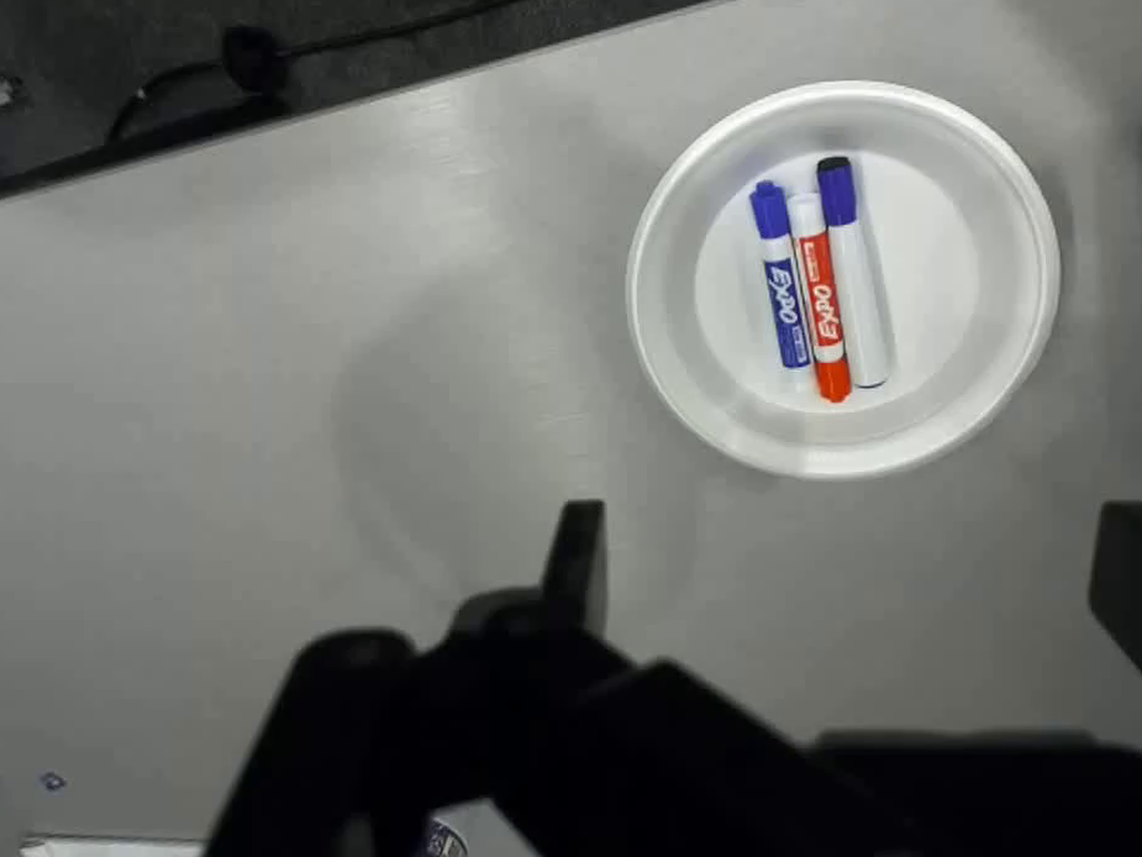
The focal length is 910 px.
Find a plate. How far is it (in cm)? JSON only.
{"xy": [954, 292], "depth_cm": 49.2}
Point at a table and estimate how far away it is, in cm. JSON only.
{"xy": [185, 399], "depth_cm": 57.2}
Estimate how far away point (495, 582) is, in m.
0.632
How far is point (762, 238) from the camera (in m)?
0.476
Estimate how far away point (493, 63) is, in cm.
46.3
